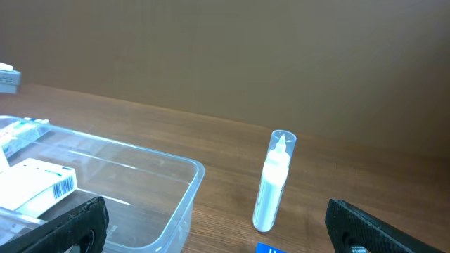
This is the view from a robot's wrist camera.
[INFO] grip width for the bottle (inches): 1.1
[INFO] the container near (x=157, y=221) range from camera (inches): 12.0
